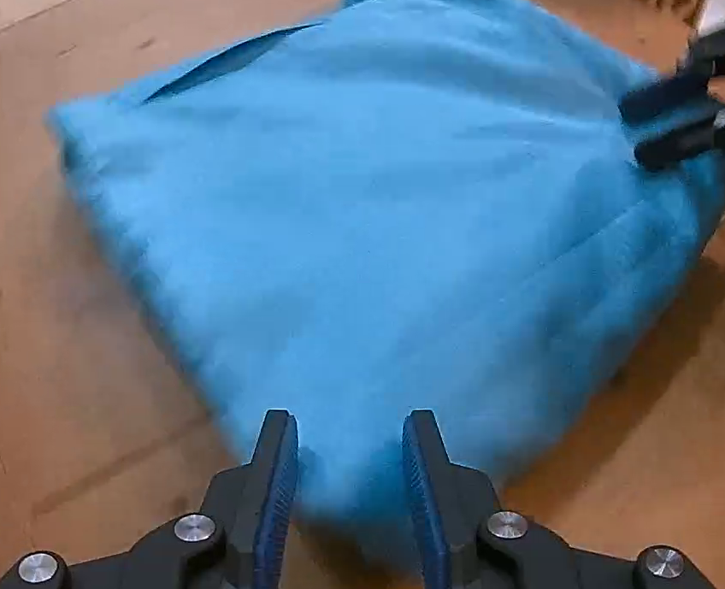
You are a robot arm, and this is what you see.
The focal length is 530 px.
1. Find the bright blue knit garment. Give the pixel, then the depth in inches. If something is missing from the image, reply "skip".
<383, 188>, 9.5 inches
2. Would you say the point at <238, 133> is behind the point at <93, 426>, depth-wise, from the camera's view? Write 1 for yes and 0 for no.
1
